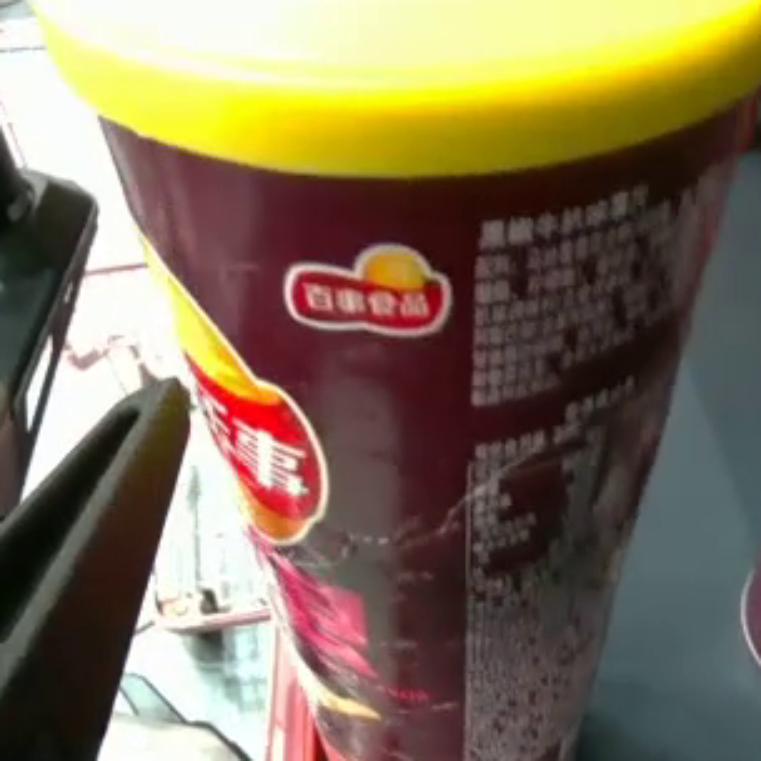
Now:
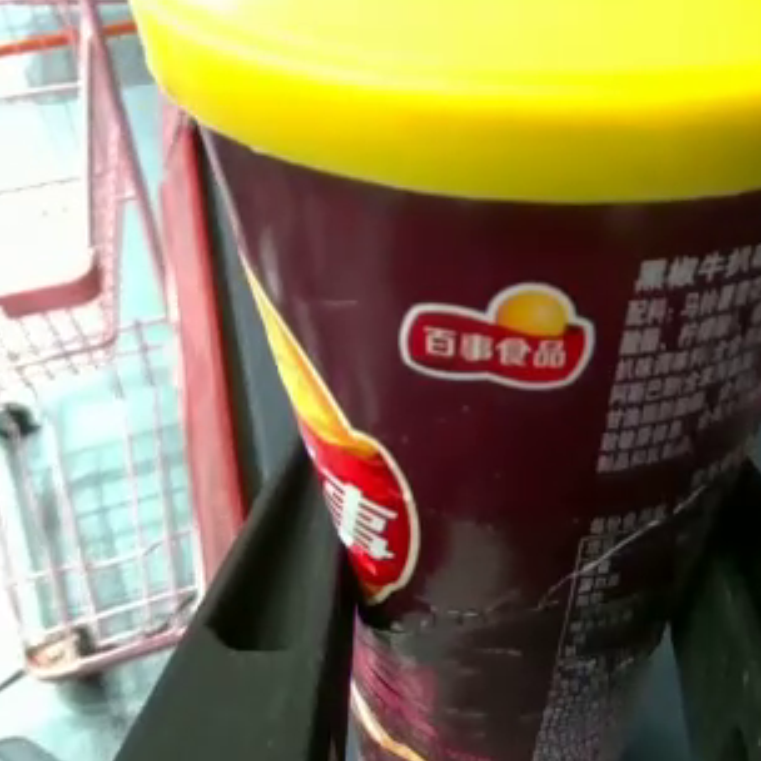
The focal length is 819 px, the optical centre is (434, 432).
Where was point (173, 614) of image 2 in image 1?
hidden
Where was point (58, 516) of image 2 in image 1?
[202, 488]
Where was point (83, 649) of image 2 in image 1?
[206, 608]
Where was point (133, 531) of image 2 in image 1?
hidden
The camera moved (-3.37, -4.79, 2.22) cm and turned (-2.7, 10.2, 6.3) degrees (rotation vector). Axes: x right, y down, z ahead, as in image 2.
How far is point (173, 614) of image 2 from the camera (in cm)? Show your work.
Match in image 1: hidden, so can't triangulate
Depth by eye ≈ 119.5 cm
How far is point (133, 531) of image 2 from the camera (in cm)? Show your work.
Match in image 1: hidden, so can't triangulate
Depth by eye ≈ 133.7 cm
